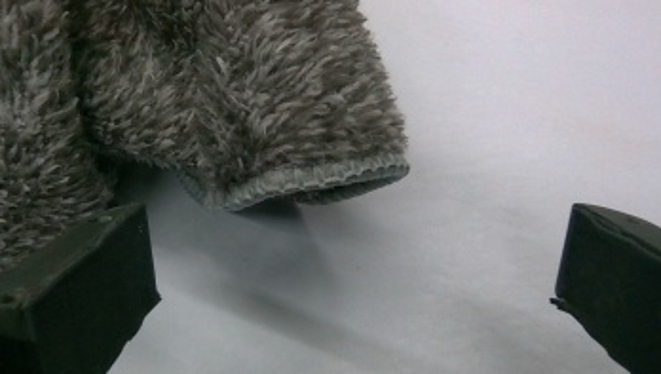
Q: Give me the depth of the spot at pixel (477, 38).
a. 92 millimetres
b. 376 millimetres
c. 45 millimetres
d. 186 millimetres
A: d. 186 millimetres
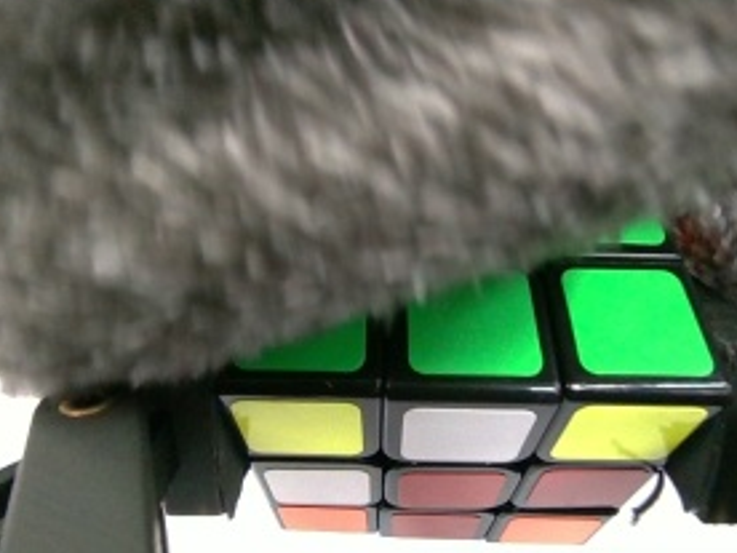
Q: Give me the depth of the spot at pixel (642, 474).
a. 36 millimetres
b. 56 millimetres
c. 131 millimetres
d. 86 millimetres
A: d. 86 millimetres
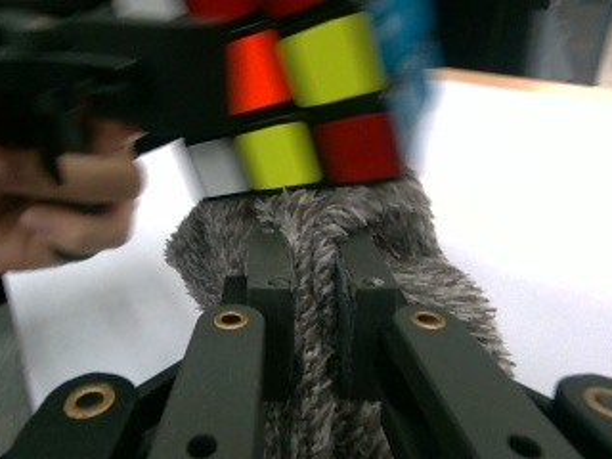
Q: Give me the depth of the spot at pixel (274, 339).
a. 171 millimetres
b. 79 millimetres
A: b. 79 millimetres
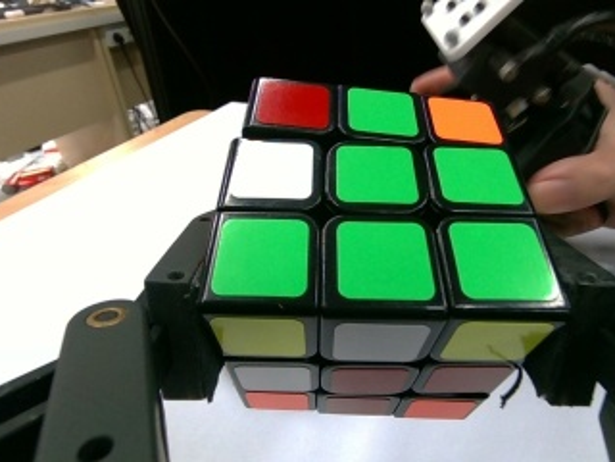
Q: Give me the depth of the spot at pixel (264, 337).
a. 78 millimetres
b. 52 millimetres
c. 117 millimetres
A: a. 78 millimetres
